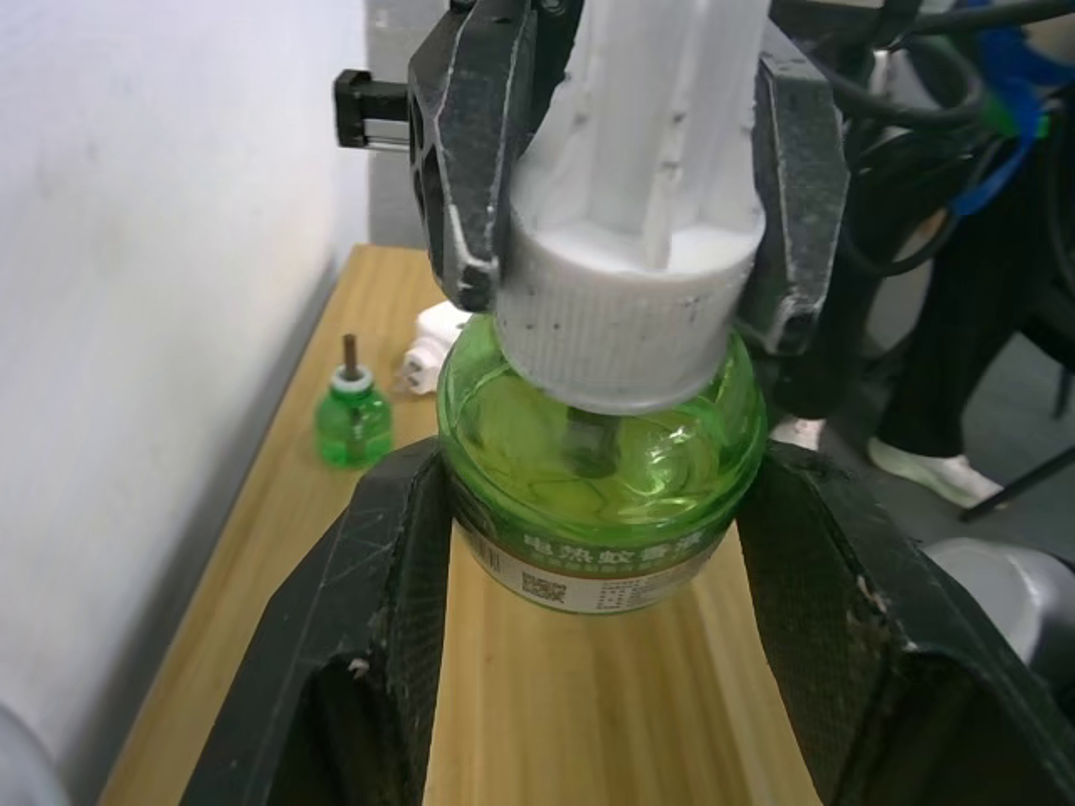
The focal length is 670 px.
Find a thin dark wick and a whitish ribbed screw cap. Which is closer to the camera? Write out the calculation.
Thin dark wick: pixel (355, 422), depth ≈ 34.8 cm
Whitish ribbed screw cap: pixel (630, 328), depth ≈ 5.9 cm
Comparison: 5.9 < 34.8
Closer: whitish ribbed screw cap
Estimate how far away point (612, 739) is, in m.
0.274
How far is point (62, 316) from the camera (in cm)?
23.6
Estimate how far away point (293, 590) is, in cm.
6.5
